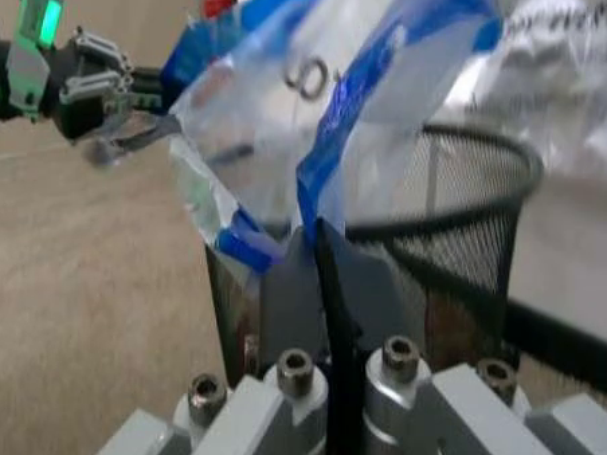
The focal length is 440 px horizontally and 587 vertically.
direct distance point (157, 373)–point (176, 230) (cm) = 49.0
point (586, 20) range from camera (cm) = 42.1
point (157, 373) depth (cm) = 60.6
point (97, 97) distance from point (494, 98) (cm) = 42.4
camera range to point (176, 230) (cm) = 105.9
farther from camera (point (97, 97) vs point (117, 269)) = point (117, 269)
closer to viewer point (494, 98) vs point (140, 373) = point (494, 98)
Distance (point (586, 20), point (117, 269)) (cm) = 83.8
